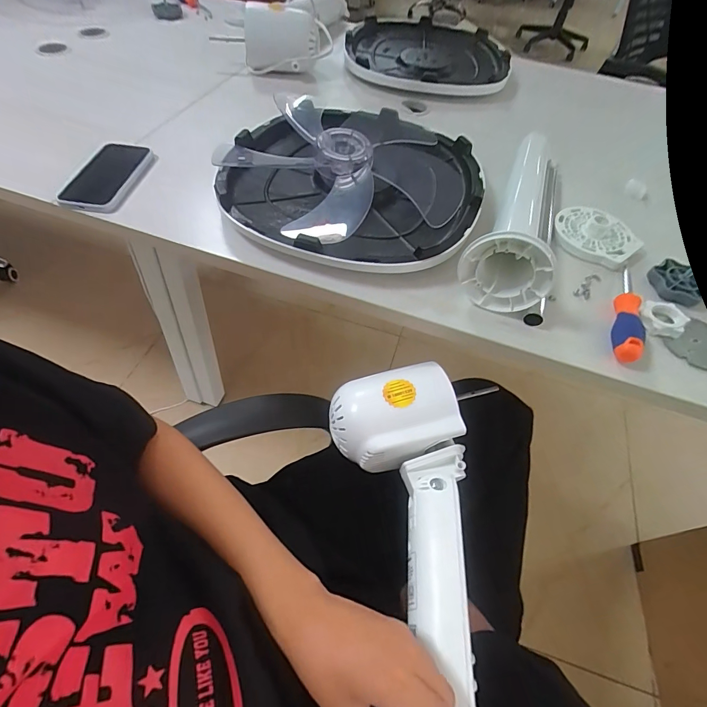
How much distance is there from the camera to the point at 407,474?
0.435 metres

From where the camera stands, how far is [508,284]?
1.539 feet

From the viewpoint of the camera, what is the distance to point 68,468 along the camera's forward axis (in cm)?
24.2

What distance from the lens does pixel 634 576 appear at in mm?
1037

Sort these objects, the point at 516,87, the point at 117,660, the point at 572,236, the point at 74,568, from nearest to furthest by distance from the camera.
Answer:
the point at 74,568 < the point at 117,660 < the point at 572,236 < the point at 516,87

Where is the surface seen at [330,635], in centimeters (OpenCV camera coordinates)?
(-1.7, 20.8, 28.0)

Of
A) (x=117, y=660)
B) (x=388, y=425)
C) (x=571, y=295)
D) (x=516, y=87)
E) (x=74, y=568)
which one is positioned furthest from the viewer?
(x=516, y=87)

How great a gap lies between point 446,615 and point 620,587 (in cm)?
100.0

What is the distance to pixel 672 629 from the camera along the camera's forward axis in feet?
2.974

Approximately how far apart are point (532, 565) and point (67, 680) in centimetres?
107.6

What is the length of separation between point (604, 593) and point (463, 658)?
3.151 ft

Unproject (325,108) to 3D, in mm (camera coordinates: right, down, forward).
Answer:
(-55, -471, 731)

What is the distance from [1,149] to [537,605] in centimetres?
178.9

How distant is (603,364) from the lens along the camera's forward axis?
0.462 metres

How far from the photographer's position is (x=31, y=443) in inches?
8.82

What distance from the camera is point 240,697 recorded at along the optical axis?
26.0 centimetres

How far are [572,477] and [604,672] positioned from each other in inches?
18.40

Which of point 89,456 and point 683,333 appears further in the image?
point 683,333

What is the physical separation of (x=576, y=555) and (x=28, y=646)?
1.234 meters

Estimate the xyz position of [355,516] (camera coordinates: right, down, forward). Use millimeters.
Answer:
(3, 198, 462)

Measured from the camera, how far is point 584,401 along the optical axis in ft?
4.380

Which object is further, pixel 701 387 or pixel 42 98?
pixel 42 98

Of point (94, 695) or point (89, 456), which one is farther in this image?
point (89, 456)
